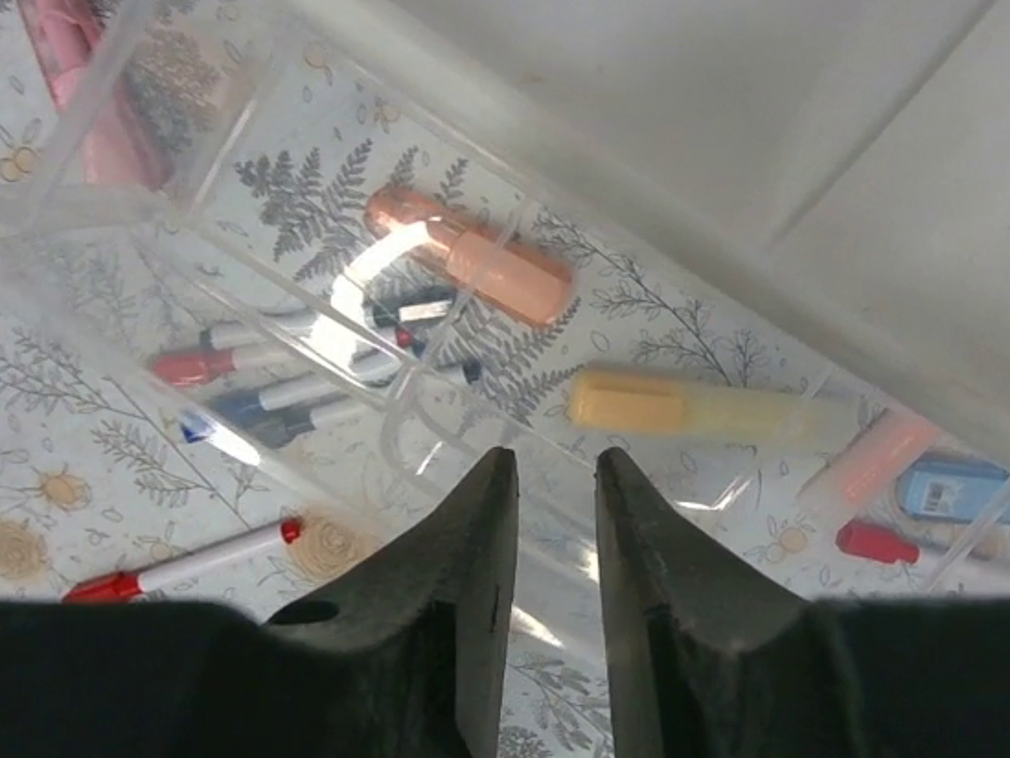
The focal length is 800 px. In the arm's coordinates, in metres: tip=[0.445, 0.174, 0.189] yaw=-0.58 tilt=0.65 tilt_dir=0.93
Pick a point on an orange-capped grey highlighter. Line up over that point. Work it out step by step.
Orange-capped grey highlighter: pixel (521, 280)
Going straight down, the gripper lands at: (539, 315)
Gap right in the image ≈ -0.007 m
Gap up in the image ≈ 0.014 m
Image right, in the arm's axes = (cos(yaw), sin(yaw)) = (cos(-0.58), sin(-0.58)) = (0.836, -0.548)
Image up, in the arm's axes = (-sin(yaw), cos(yaw)) = (0.548, 0.836)
Move = gap right × image right + gap up × image up = -0.007 × (0.836, -0.548) + 0.014 × (0.548, 0.836) = (0.002, 0.016) m
New position = tip + move = (0.445, 0.174) + (0.002, 0.016) = (0.447, 0.190) m
Length of the move = √(0.002² + 0.016²) = 0.016 m
Lined up already (within 0.02 m)? 0.016 < 0.02, so yes
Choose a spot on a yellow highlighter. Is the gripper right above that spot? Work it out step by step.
Yellow highlighter: pixel (619, 401)
Going straight down, the gripper lands at: (539, 315)
Gap right in the image ≈ 0.032 m
Gap up in the image ≈ -0.035 m
Image right, in the arm's axes = (cos(yaw), sin(yaw)) = (cos(-0.58), sin(-0.58)) = (0.836, -0.548)
Image up, in the arm's axes = (-sin(yaw), cos(yaw)) = (0.548, 0.836)
Move = gap right × image right + gap up × image up = 0.032 × (0.836, -0.548) + (-0.035) × (0.548, 0.836) = (0.008, -0.047) m
New position = tip + move = (0.445, 0.174) + (0.008, -0.047) = (0.453, 0.127) m
Length of the move = √(0.008² + (-0.047)²) = 0.048 m
Lined up (within 0.02 m)? 0.048 ≥ 0.02, so no
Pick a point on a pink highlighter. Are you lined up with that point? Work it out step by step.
Pink highlighter: pixel (120, 157)
Going straight down, the gripper lands at: (539, 315)
Gap right in the image ≈ -0.156 m
Gap up in the image ≈ 0.063 m
Image right, in the arm's axes = (cos(yaw), sin(yaw)) = (cos(-0.58), sin(-0.58)) = (0.836, -0.548)
Image up, in the arm's axes = (-sin(yaw), cos(yaw)) = (0.548, 0.836)
Move = gap right × image right + gap up × image up = -0.156 × (0.836, -0.548) + 0.063 × (0.548, 0.836) = (-0.096, 0.138) m
New position = tip + move = (0.445, 0.174) + (-0.096, 0.138) = (0.349, 0.312) m
Length of the move = √((-0.096)² + 0.138²) = 0.168 m
Lined up (within 0.02 m)? 0.168 ≥ 0.02, so no
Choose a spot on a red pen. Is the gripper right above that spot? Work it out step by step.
Red pen: pixel (197, 562)
Going straight down, the gripper lands at: (539, 315)
Gap right in the image ≈ -0.149 m
Gap up in the image ≈ -0.107 m
Image right, in the arm's axes = (cos(yaw), sin(yaw)) = (cos(-0.58), sin(-0.58)) = (0.836, -0.548)
Image up, in the arm's axes = (-sin(yaw), cos(yaw)) = (0.548, 0.836)
Move = gap right × image right + gap up × image up = -0.149 × (0.836, -0.548) + (-0.107) × (0.548, 0.836) = (-0.183, -0.008) m
New position = tip + move = (0.445, 0.174) + (-0.183, -0.008) = (0.262, 0.166) m
Length of the move = √((-0.183)² + (-0.008)²) = 0.183 m
Lined up (within 0.02 m)? 0.183 ≥ 0.02, so no
